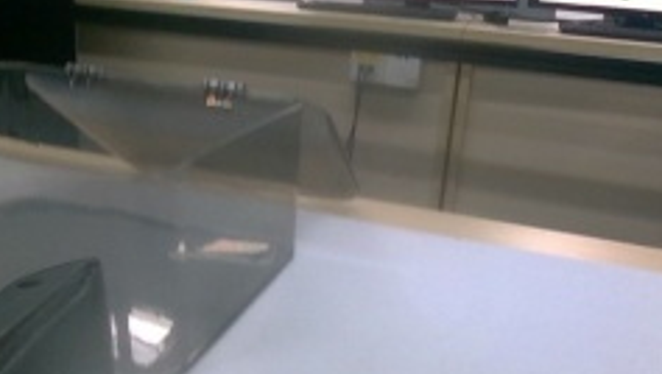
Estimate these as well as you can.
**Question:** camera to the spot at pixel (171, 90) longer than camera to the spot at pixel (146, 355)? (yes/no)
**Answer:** Yes

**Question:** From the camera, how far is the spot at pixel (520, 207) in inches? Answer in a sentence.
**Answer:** From where the picture was taken, the spot at pixel (520, 207) is about 60.6 inches away.

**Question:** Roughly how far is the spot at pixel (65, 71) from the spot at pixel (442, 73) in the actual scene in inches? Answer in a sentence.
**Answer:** distance from the spot at pixel (65, 71) to the spot at pixel (442, 73) is roughly 45.8 inches

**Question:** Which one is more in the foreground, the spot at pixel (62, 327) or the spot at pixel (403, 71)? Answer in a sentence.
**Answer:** The spot at pixel (62, 327) and the spot at pixel (403, 71) differ in depth, and the closer of them is the spot at pixel (62, 327).

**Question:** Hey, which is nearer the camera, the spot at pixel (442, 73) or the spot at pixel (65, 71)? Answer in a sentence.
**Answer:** Out of the spot at pixel (442, 73) and the spot at pixel (65, 71), closest to the camera is the spot at pixel (65, 71).

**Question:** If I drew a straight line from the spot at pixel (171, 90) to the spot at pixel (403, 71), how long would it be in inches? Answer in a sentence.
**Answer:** Taking depth into account, the spot at pixel (171, 90) and the spot at pixel (403, 71) are 44.7 inches apart.

